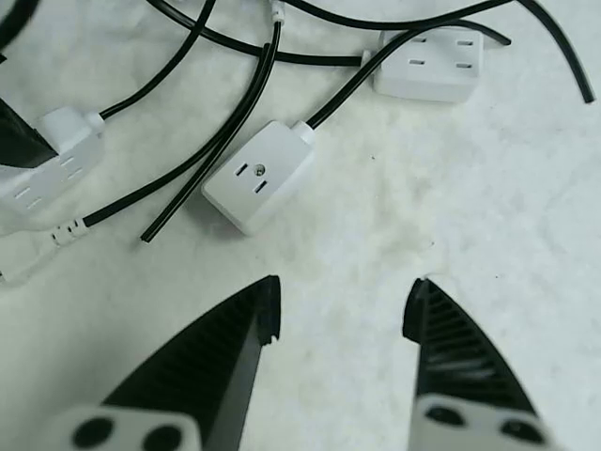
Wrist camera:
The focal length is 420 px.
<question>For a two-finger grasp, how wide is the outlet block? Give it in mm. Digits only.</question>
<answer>44</answer>
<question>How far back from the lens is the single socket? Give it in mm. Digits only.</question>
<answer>189</answer>
